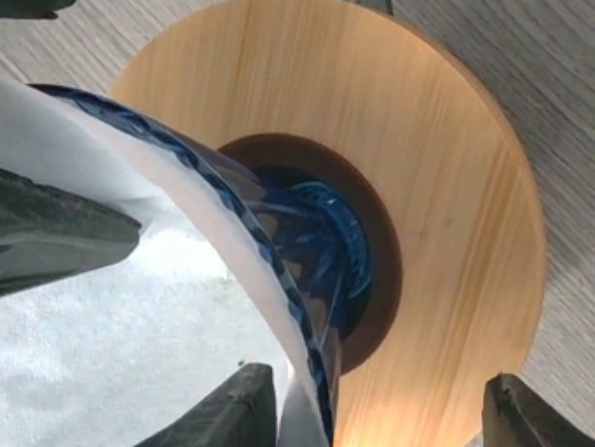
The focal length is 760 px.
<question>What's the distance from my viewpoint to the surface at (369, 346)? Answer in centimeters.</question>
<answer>Estimated at 17.1 centimeters.</answer>
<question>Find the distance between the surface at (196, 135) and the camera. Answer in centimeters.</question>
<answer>18.2 centimeters from the camera.</answer>
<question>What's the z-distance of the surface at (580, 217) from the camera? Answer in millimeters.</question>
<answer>That's 236 millimeters.</answer>
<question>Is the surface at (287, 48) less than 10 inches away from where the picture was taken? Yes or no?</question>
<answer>Yes</answer>
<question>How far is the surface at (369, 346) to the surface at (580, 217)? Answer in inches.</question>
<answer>Approximately 4.1 inches.</answer>
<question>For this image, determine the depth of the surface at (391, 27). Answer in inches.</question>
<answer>The surface at (391, 27) sits about 6.2 inches away.</answer>
